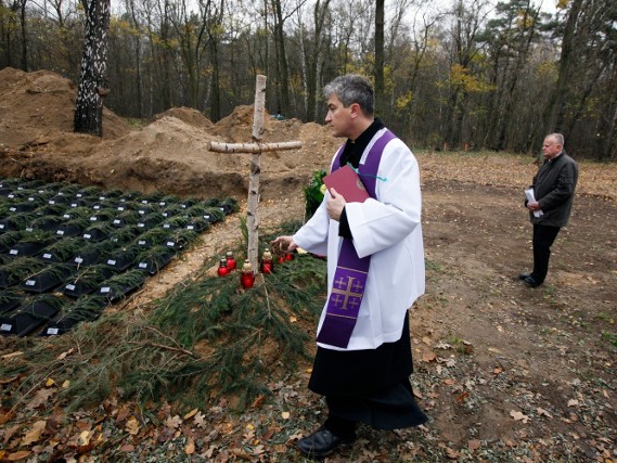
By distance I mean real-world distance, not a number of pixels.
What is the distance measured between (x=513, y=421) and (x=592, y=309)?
255cm

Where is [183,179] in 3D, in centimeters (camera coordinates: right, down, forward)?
(-310, -130, 962)

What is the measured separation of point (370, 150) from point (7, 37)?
33.7 metres

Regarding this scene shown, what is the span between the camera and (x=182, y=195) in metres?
9.61

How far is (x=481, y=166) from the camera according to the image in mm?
16156

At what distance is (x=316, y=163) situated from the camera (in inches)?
442

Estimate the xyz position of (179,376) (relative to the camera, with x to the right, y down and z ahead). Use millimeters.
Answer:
(-986, 1112, 2954)

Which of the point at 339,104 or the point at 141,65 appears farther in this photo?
the point at 141,65

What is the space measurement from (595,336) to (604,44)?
24.0 meters

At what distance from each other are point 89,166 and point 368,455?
10300mm

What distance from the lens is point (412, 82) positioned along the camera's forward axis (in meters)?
26.4

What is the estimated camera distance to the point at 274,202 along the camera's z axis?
9.29m

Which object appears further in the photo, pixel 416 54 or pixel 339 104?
pixel 416 54

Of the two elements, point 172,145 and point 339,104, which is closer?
point 339,104

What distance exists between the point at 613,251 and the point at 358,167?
21.8ft

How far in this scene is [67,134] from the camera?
11.5 metres

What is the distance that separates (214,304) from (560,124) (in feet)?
61.8

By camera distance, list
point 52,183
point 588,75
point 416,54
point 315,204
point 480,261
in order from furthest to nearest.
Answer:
point 416,54 > point 588,75 > point 52,183 > point 480,261 > point 315,204

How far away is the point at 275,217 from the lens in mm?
7786

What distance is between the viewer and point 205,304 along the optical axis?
3427mm

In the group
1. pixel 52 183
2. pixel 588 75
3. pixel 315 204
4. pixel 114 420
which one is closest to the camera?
pixel 114 420

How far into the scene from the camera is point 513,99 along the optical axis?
2504 centimetres

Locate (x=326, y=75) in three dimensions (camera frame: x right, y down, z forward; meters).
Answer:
(1.55, -13.03, 31.93)
